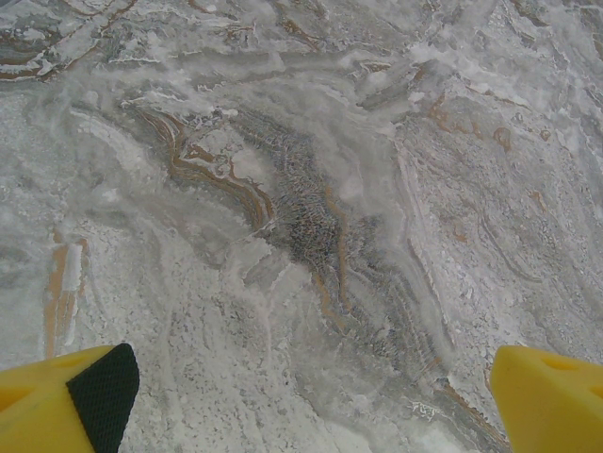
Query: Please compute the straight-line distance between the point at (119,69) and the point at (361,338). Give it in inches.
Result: It comes to 6.9 inches.
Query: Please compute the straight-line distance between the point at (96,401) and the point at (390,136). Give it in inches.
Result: It comes to 7.2 inches.
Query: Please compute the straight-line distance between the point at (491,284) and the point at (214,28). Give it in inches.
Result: It comes to 8.0 inches.
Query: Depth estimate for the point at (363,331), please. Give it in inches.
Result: Depth: 6.9 inches.
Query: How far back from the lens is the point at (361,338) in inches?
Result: The point at (361,338) sits about 6.9 inches away.
